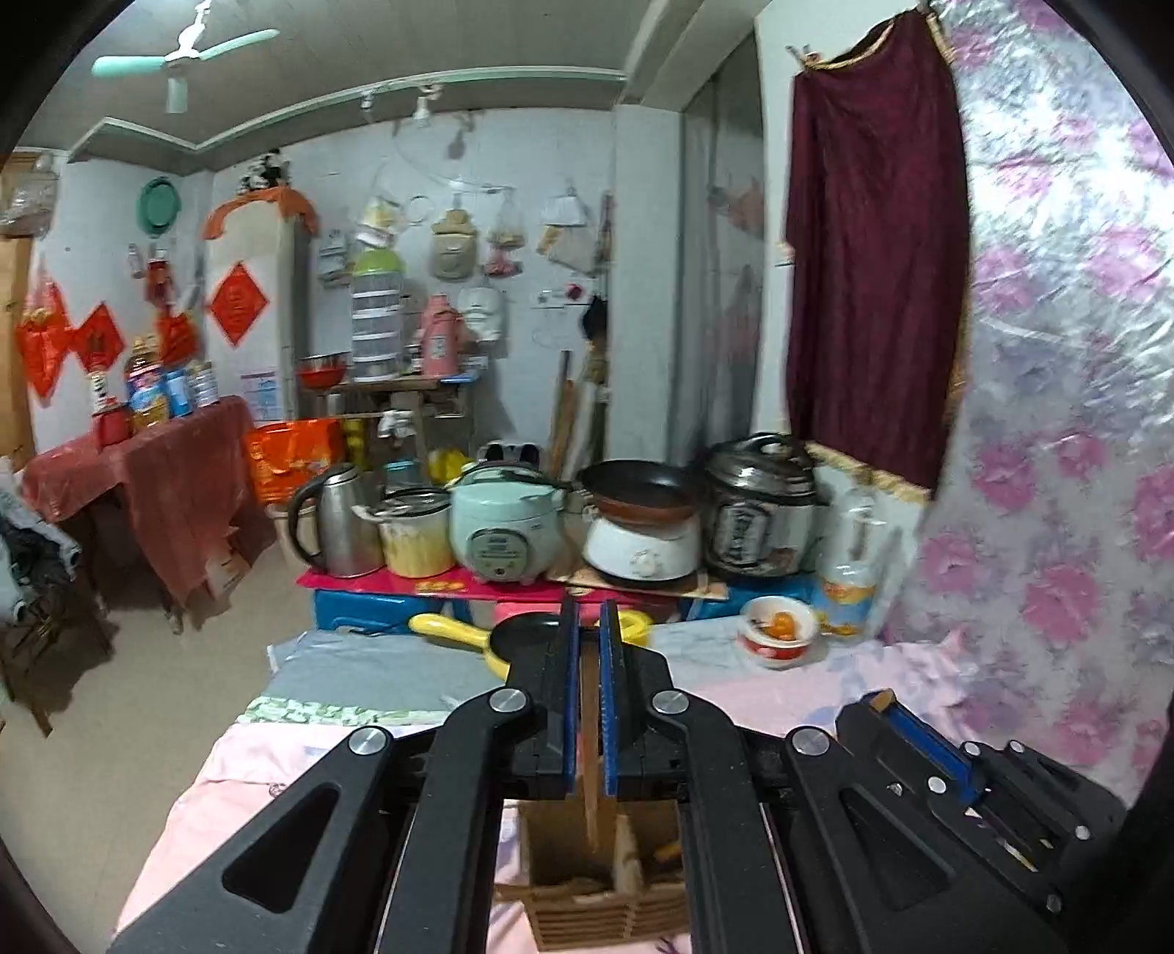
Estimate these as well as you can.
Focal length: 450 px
To shift a zoomed-in viewing window from the pressure cooker at pixel x=764, y=507 over to the kettle, would the window move right or left?
left
If every pixel's y is replaced by the image height minus y, which side of the pressure cooker at pixel x=764, y=507 does the kettle land on, right or left?
left
In photo terms, if a rope tied to the bottle at pixel x=852, y=580 is pulled leftwards, does the bottle at pixel x=852, y=580 move away from the centre or toward the centre?
toward the centre
